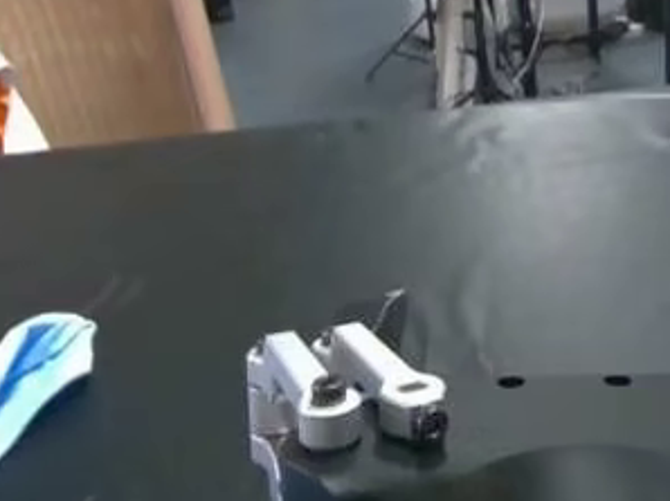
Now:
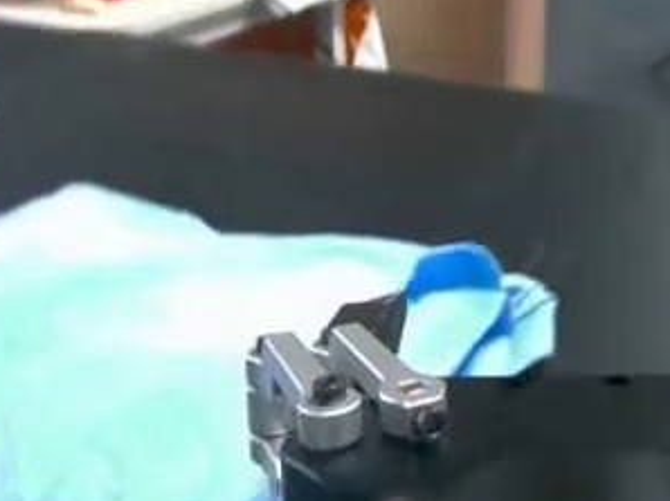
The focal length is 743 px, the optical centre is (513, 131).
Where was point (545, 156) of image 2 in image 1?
[137, 198]
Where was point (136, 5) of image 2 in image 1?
out of view
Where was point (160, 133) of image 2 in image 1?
out of view
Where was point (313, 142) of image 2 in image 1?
out of view
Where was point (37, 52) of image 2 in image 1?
out of view
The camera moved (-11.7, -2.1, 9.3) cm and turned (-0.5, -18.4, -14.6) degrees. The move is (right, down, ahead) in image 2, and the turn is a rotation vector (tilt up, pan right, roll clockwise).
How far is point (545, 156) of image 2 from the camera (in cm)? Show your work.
In image 1: (137, 198)
Lens distortion: small
Corrected for the turn = (137, 198) rotated by (0.5, 18.4, 14.6) degrees = (397, 126)
Disparity in x = 397 - 545 = -148 px
Pixels from centre = 397 - 513 = -116 px
Depth = (focal length * move right - pixels from centre * move ahead) / disparity = (743 * (-11.7) - (-116) * 9.3) / (-148) = (-8693.1 - (-1078.8)) / (-148) = -7614.3 / (-148) = 51.4 cm
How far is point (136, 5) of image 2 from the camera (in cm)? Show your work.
In image 1: out of view, so can't triangulate
Estimated depth: about 86.4 cm
